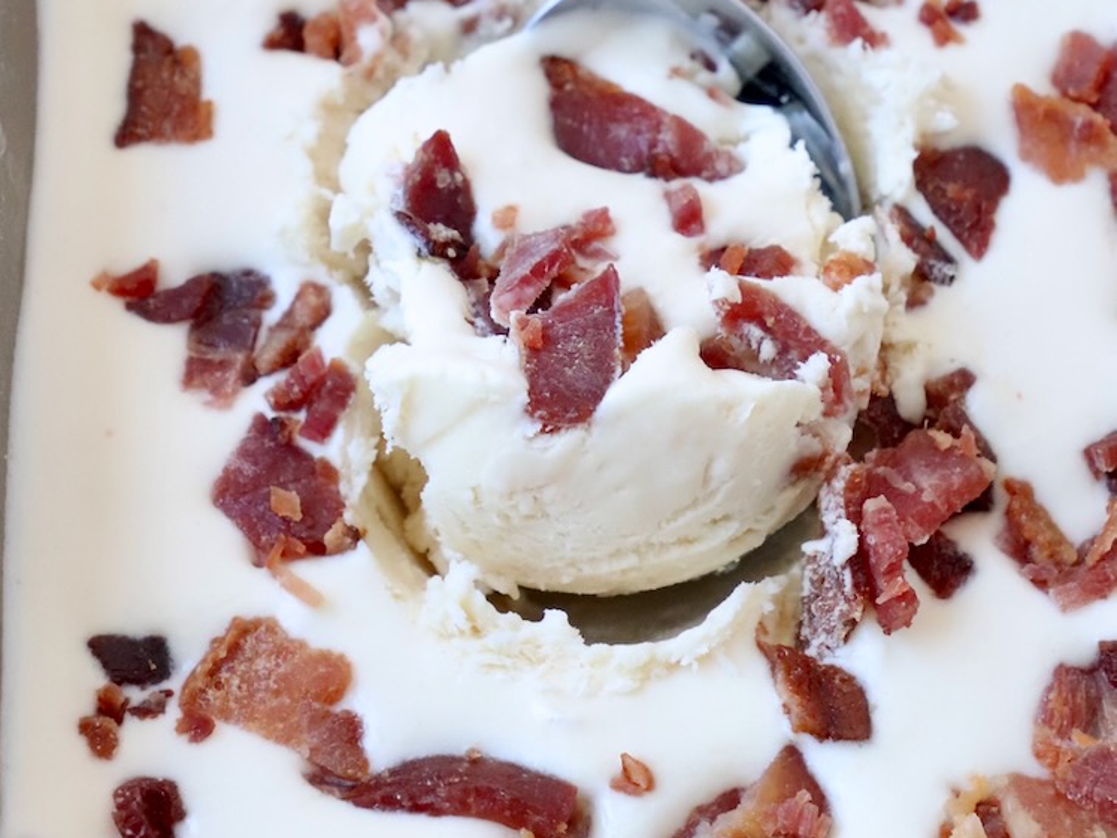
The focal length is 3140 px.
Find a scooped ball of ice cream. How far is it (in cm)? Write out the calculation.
Location: (601, 308)
Edge pixels: (498, 44), (710, 566)
Span in the image = √((710 - 498)² + (566 - 44)²) = 563 px
Physical span ≈ 6.2 cm
Distance from the camera = focal length × physical span / span in the image = 3140 × 6.2 / 563 = 34.6 cm
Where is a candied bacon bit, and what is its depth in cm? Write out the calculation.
Location: (463, 792)
Edge pixels: (306, 776), (575, 802)
Span in the image = √((575 - 306)² + (802 - 776)²) = 270 px
Physical span ≈ 2.8 cm
Distance from the camera = focal length × physical span / span in the image = 3140 × 2.8 / 270 = 32.6 cm
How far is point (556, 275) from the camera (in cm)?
34.4
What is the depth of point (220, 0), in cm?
36.8
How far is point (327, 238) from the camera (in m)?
0.36
